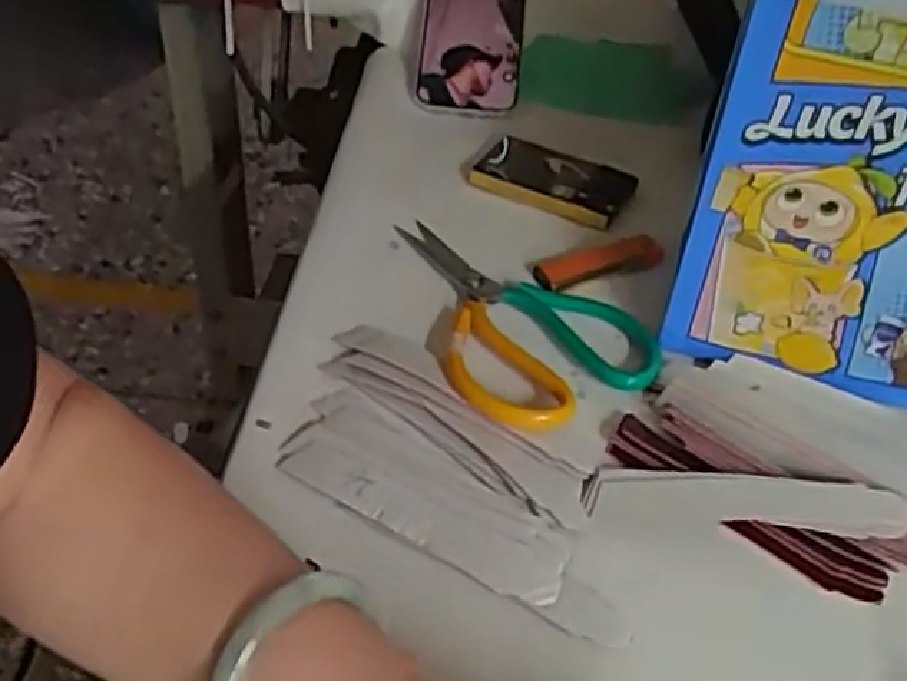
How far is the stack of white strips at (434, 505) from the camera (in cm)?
45.6
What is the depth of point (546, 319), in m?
0.538
